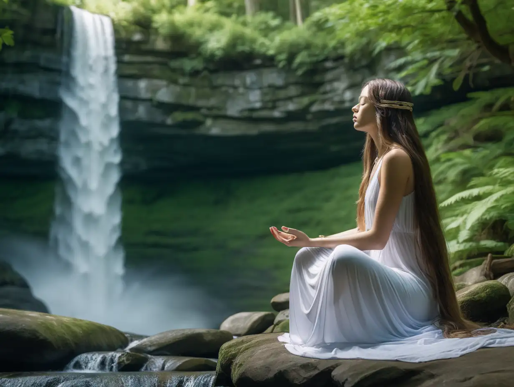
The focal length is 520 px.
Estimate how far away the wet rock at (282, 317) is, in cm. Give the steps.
Opposite edges: (288, 308), (274, 324)
Real size ≈ 35.1 cm
Apparent size = √((288 - 274)² + (324 - 308)²) = 21 px
Depth = focal length × real size / apparent size = 520 × 35.1 / 21 = 869.1 cm
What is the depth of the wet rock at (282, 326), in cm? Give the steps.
Opposite edges: (272, 330), (289, 330)
Real size ≈ 24.2 cm
Apparent size = 289 - 272 = 17 px
Depth = focal length × real size / apparent size = 520 × 24.2 / 17 = 740.2 cm
